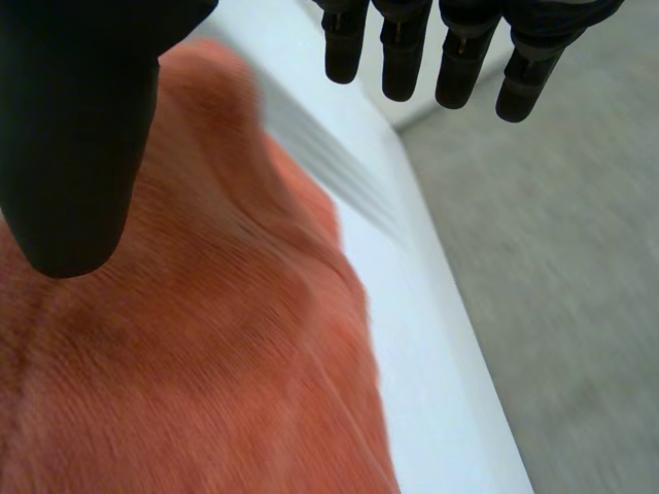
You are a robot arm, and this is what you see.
Q: whether the surface at (632, 234) is farther from the viewer than the surface at (371, 240)
Answer yes or no.
A: yes
Q: how far away is the surface at (577, 424) from the camera in this shot
Use millimeters.
A: 522
Q: depth from camera for the surface at (325, 183)
Use millimeters.
A: 382
Q: Taking depth into account, what's the distance between the surface at (577, 424) and the surface at (385, 203) (millimeters)?
A: 381
Q: How far does the camera sit from the surface at (587, 424) (millimeters)?
A: 516
Q: How far from the camera would you say the surface at (385, 203) is (millimeters)?
A: 532
